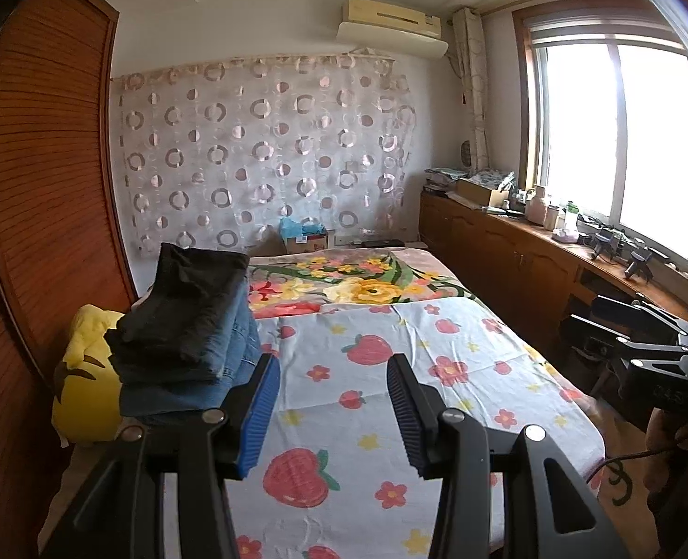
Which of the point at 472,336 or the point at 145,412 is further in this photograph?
the point at 472,336

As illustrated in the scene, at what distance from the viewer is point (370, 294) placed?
117.4 centimetres

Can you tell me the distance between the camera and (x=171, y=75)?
1322mm

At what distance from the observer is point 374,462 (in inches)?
10.65

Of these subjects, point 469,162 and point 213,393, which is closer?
point 213,393

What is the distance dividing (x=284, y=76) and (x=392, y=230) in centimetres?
146.7

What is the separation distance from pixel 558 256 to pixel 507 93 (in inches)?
51.49

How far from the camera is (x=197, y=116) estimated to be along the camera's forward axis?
1530 mm

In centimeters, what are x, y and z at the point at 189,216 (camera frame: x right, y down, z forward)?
(-111.2, -46.2, 181.9)

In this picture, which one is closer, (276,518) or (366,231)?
(276,518)

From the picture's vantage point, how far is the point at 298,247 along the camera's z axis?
192.8 cm

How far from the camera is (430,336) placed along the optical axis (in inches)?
19.02

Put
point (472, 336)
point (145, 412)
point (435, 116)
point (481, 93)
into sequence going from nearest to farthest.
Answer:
point (145, 412), point (472, 336), point (481, 93), point (435, 116)

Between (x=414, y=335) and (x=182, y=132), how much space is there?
196.6cm

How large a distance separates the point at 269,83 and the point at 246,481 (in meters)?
2.109

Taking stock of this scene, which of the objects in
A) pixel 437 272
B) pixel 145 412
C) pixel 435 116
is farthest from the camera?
pixel 435 116

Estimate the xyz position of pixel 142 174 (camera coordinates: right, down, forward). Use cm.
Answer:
(-142.3, -76.4, 156.2)

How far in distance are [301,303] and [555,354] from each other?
4.441 ft

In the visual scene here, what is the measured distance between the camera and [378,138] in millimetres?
1949

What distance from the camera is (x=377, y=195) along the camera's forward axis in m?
2.128

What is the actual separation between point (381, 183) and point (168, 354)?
207.3cm

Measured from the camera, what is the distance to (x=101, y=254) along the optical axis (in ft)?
2.632

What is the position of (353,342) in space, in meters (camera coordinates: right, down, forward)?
(0.016, 0.104, 0.471)
